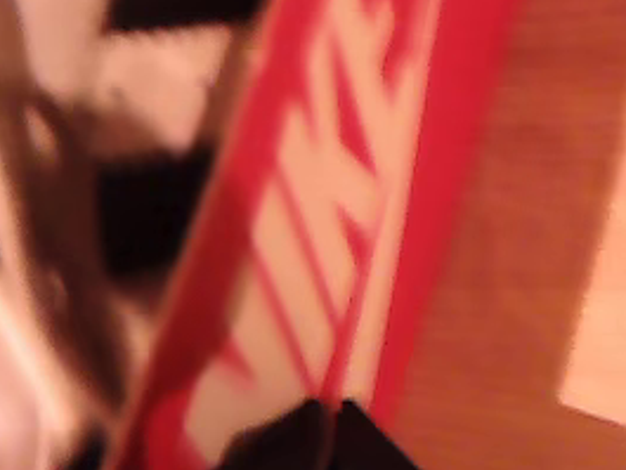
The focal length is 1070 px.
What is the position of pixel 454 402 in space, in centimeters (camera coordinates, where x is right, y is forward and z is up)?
(2.3, 17.4, -2.7)

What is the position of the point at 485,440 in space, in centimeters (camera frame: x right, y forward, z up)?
(2.7, 17.1, -3.2)

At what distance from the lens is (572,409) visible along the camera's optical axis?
0.549ft

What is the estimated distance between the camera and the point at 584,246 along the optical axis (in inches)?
6.87

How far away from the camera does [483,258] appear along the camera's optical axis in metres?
0.18

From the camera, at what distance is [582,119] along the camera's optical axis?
181 mm

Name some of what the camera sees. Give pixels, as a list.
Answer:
- red shoebox wall (372, 109)

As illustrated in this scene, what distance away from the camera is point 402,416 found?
0.18 metres

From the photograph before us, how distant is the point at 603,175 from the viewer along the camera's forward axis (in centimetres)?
17.7

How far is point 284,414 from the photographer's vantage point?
0.12 m

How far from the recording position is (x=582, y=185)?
178 mm
